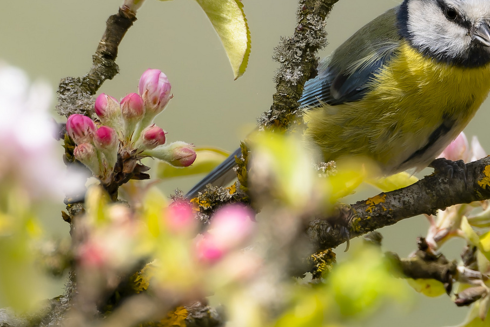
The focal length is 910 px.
How wide do my fingers need to spread to hold the cluster of pink buds at x=127, y=132? Reply in plain English.
=> The cluster of pink buds at x=127, y=132 is approximately 1.2 in in width.
